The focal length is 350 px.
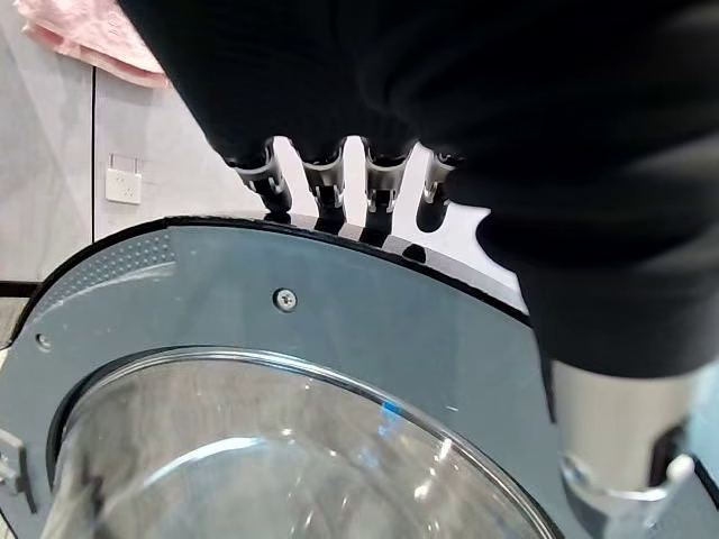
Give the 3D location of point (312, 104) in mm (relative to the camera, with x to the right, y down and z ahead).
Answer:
(-10, -35, 66)

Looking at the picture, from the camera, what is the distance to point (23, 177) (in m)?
0.73

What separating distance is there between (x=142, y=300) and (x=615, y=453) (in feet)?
0.46

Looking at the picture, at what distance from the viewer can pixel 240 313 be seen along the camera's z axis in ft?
0.39

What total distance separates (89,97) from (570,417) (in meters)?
0.98

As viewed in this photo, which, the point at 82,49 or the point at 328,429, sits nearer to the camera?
the point at 328,429

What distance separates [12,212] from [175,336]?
94.4 centimetres

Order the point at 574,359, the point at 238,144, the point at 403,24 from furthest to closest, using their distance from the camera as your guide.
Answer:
1. the point at 238,144
2. the point at 574,359
3. the point at 403,24

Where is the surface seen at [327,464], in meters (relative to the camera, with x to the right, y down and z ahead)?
(-0.018, 0.080, 0.161)

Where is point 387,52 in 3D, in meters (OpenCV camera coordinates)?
(0.003, -0.033, 0.048)

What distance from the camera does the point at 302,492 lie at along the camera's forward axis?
0.17 meters

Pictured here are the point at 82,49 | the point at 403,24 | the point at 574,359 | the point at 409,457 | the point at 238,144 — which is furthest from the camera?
the point at 82,49

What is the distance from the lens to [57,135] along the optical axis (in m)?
0.72

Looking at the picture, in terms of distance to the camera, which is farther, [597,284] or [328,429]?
[328,429]

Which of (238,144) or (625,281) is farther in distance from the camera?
(238,144)

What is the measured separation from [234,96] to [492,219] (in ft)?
0.18

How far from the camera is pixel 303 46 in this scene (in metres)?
0.05

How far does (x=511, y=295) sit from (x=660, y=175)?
5.4 centimetres

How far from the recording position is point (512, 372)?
0.323 feet

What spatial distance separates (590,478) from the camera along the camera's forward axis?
84 millimetres

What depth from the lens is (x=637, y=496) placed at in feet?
0.26

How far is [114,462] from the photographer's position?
155 millimetres

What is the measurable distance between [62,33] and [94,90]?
0.10 m
